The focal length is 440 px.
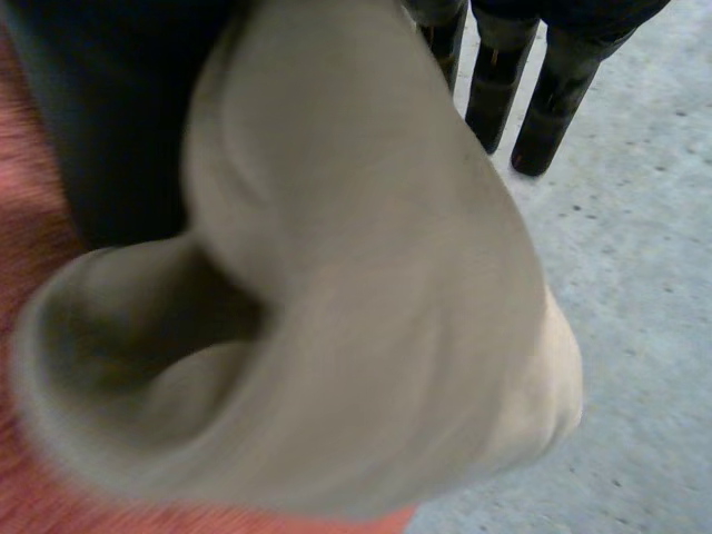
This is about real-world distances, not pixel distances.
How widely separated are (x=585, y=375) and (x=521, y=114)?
329mm

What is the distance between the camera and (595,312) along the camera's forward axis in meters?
0.514

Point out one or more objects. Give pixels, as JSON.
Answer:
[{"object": "beige cloth", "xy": [367, 279]}, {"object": "coral cloth", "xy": [22, 223]}]

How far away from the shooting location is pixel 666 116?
0.529 metres

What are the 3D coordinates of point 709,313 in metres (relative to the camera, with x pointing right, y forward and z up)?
(0.410, 0.498, -0.057)

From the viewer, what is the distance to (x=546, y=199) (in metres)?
0.537

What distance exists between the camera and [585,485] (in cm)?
49.5

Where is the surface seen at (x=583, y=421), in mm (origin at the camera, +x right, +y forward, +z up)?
(268, 503, -182)

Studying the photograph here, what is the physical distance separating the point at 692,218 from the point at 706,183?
4.7 cm

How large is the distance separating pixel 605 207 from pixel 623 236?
40 mm

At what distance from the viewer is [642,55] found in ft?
1.777

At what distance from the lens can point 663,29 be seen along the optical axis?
1.778 ft

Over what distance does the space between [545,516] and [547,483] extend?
37 millimetres

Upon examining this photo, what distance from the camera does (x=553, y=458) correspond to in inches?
19.74

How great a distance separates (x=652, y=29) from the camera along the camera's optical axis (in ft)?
1.783
